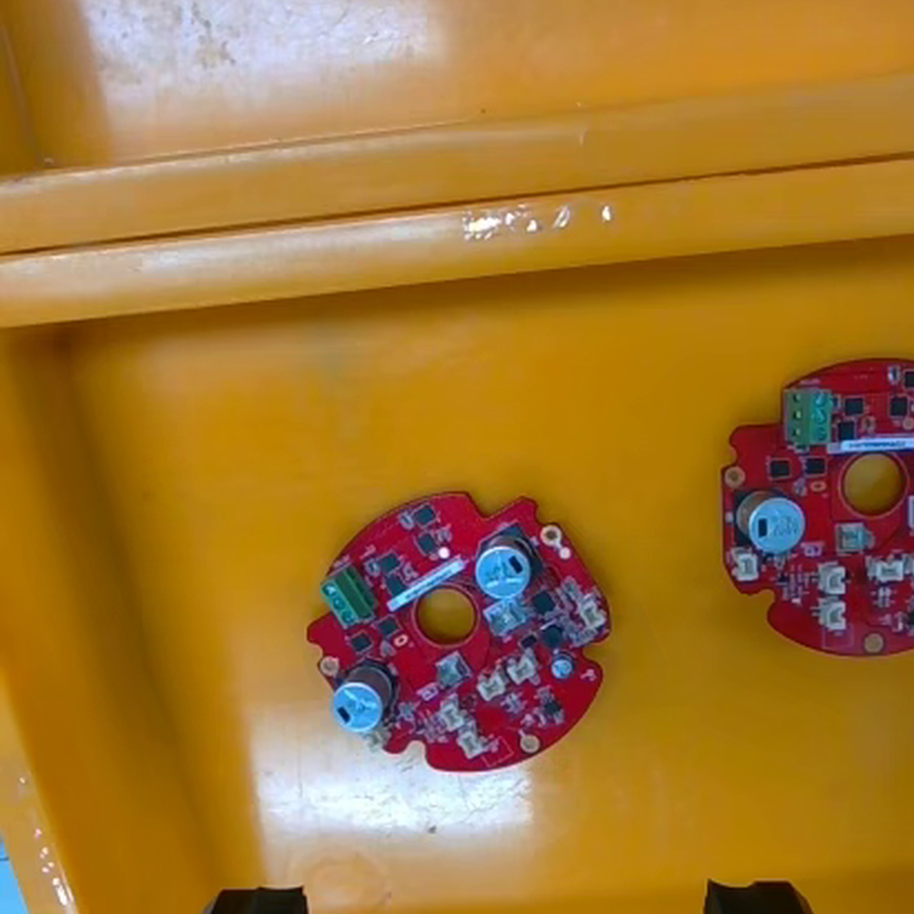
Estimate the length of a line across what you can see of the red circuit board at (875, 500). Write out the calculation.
Physical span ~ 9.0 cm
Edges: (875, 361), (875, 654)
Apparent span = 654 - 361 = 293 px
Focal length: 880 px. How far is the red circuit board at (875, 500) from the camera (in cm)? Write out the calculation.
Depth = focal length * physical span / apparent span = 880 * 9.0 / 293 = 27.0 cm
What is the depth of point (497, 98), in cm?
23.6
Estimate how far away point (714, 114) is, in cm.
17.8
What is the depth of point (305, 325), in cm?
25.5
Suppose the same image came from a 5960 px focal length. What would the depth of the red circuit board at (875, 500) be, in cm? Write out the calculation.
Depth = focal length * physical span / apparent span = 5960 * 9.0 / 293 = 183.1 cm
